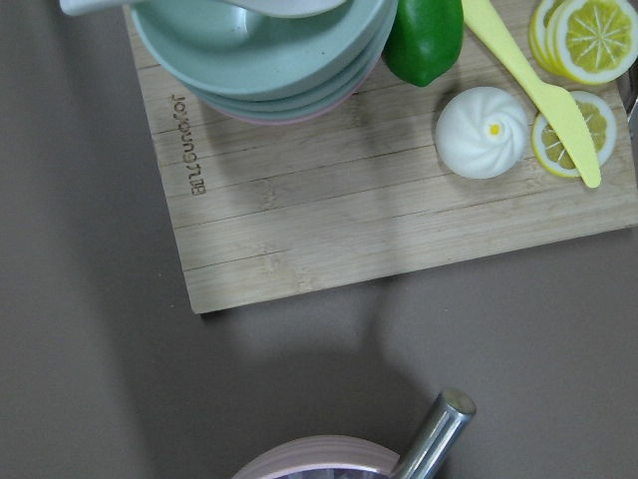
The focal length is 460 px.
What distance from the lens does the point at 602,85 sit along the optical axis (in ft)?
1.065

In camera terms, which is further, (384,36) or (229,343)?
(229,343)

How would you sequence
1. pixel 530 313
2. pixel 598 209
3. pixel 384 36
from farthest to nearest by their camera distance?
pixel 530 313, pixel 598 209, pixel 384 36

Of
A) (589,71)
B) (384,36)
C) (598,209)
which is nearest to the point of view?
(384,36)

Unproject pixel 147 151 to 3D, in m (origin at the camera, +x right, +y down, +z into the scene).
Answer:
(-0.127, -0.064, 0.339)

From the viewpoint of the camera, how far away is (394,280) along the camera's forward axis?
349 millimetres

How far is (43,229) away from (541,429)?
412mm

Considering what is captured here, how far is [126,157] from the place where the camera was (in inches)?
13.36

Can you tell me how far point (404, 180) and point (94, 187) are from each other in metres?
0.227

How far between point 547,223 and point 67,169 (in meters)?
0.353

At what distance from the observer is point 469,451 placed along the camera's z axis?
1.189 feet

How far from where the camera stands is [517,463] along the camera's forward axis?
36.4 cm

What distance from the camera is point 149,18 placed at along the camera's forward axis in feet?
0.752

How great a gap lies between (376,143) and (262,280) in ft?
0.417

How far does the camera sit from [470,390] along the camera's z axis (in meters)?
0.358

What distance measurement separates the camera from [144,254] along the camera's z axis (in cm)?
34.6

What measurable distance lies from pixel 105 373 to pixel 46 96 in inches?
8.32

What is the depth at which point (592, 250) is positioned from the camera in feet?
1.141

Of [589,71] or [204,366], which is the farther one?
[204,366]

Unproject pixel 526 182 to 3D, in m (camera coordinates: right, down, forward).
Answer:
(0.147, -0.040, 0.328)

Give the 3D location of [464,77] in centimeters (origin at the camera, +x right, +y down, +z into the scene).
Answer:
(10.0, -11.2, 32.1)

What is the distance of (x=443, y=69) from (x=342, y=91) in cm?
8.2

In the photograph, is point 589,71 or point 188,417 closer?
point 589,71
